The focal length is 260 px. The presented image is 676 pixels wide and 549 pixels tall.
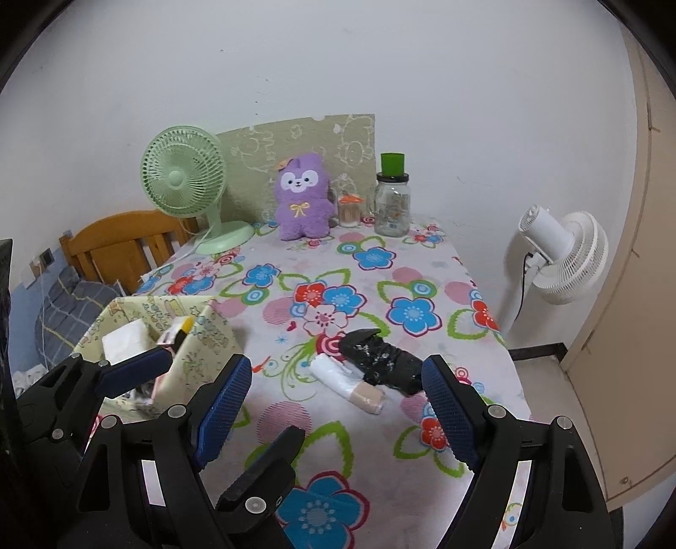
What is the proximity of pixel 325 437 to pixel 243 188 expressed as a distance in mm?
675

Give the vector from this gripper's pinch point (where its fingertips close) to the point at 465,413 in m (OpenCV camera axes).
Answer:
(0.042, 0.005, -0.057)

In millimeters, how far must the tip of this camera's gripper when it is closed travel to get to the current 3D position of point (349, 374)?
155

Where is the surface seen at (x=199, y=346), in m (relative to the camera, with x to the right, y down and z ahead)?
(-0.135, 0.056, 0.228)

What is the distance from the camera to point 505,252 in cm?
71.5

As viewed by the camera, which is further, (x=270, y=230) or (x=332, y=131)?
(x=270, y=230)

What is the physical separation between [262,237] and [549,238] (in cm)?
74.6

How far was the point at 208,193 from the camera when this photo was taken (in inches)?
18.98

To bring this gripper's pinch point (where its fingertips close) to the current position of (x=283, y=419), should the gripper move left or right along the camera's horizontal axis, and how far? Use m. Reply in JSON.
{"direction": "left", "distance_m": 0.057}

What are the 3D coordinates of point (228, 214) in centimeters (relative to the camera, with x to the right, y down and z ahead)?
(-32.7, -22.8, 72.3)

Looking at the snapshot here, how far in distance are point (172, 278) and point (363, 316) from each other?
44.2 centimetres

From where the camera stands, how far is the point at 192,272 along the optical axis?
0.525 meters

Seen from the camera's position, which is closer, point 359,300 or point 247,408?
point 247,408

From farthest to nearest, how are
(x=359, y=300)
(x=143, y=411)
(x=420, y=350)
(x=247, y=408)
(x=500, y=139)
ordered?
(x=500, y=139)
(x=359, y=300)
(x=420, y=350)
(x=247, y=408)
(x=143, y=411)

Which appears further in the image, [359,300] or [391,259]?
[391,259]

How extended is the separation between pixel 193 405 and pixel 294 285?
377 mm

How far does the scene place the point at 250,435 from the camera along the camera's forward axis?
0.757 feet

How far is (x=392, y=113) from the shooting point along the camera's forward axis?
0.532 meters

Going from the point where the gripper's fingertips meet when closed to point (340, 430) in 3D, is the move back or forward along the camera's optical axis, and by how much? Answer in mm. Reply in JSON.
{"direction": "forward", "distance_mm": 106}

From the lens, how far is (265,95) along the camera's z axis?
0.516 metres

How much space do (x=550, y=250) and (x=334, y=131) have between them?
644mm

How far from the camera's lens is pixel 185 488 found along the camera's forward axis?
42mm

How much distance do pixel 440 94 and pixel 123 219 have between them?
3.556 ft

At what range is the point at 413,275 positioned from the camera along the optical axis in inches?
17.52

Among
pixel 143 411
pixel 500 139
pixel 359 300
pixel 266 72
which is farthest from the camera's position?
pixel 500 139

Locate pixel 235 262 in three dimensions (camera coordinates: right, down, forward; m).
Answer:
(-0.218, -0.058, 0.539)

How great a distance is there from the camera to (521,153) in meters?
0.527
